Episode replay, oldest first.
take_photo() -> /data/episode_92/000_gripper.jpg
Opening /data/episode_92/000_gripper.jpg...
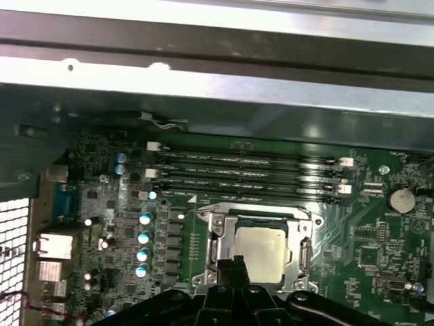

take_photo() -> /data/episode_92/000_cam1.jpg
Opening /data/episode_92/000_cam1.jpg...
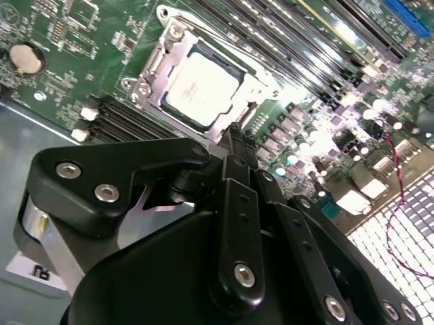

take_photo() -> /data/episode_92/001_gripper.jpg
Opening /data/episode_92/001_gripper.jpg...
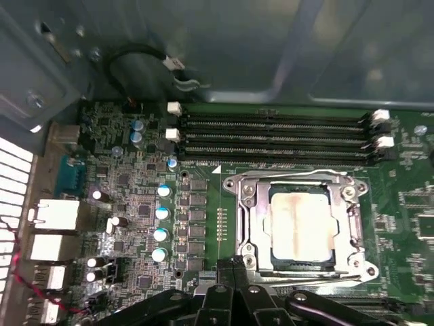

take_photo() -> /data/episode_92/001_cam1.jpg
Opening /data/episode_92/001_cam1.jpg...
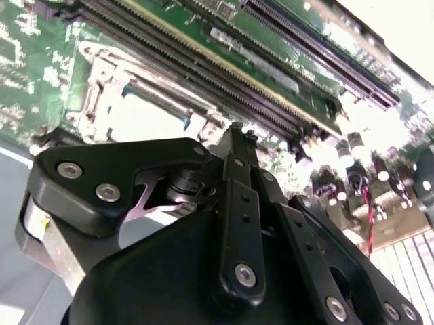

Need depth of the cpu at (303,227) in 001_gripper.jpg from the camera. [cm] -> ~17.5 centimetres
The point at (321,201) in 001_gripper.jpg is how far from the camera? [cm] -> ~18.0 centimetres
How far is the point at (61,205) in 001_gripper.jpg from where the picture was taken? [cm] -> ~15.4 centimetres
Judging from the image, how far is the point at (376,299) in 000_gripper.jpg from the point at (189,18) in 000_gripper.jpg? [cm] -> ~29.1 centimetres
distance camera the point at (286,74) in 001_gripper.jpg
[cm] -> ~17.5 centimetres
